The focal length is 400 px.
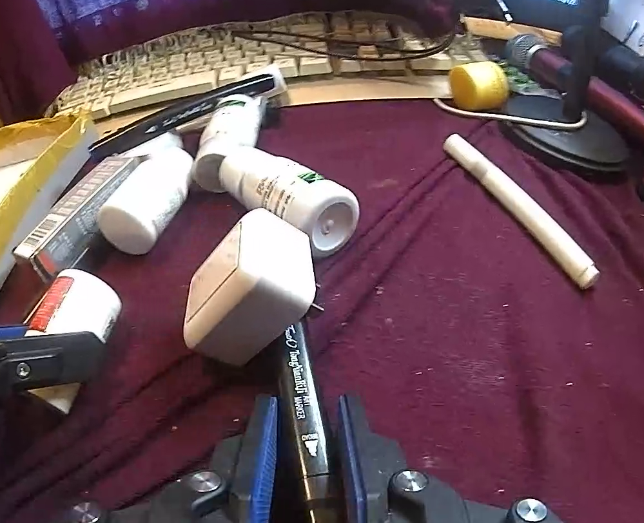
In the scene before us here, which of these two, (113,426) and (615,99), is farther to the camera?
(615,99)

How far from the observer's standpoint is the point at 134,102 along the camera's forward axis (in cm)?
32.1

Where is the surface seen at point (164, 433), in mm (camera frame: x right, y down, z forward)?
(-59, 63, 130)

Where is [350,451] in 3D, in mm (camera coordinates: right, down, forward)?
(7, 45, 87)

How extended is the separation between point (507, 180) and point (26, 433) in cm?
27.2

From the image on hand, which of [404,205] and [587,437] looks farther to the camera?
[404,205]

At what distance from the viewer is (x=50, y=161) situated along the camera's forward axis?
0.778 feet

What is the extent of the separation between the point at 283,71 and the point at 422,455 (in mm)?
311

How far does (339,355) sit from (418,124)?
0.193 m

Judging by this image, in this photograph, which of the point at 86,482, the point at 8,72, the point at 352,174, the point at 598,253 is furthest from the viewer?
the point at 8,72

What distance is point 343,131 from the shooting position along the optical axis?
271 mm

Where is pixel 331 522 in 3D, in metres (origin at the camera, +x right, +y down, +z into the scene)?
(0.003, 0.070, 0.091)

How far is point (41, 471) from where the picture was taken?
11.4 centimetres

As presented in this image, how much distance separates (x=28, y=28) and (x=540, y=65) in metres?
0.522

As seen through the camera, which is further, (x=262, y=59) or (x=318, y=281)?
(x=262, y=59)

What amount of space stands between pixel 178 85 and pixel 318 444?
1.077 feet

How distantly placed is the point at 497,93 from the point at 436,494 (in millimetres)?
292

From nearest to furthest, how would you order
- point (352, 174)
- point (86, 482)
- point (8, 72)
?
point (86, 482), point (352, 174), point (8, 72)

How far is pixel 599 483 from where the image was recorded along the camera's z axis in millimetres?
101

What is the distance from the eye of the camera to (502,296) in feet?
0.532

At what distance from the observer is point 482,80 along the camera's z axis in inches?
10.44

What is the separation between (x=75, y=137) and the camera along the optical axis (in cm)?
26.6

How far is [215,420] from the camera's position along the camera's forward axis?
0.133 m
